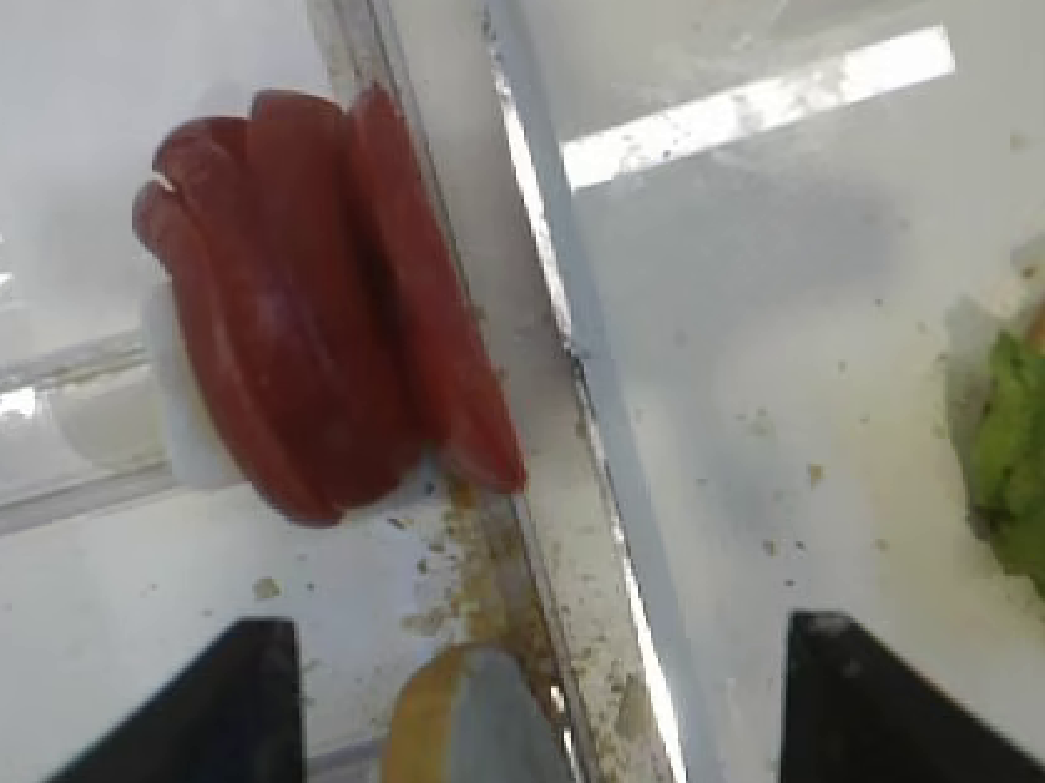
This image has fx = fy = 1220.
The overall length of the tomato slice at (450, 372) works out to 3 inches.
